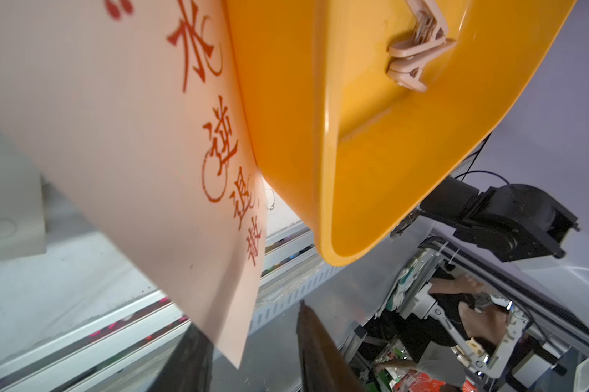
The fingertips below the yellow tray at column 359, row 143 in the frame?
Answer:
yes
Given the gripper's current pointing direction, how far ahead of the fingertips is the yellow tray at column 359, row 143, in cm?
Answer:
11.6
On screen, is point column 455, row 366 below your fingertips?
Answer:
yes
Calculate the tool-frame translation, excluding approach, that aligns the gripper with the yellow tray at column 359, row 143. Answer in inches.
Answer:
right 3.0; up 1.2
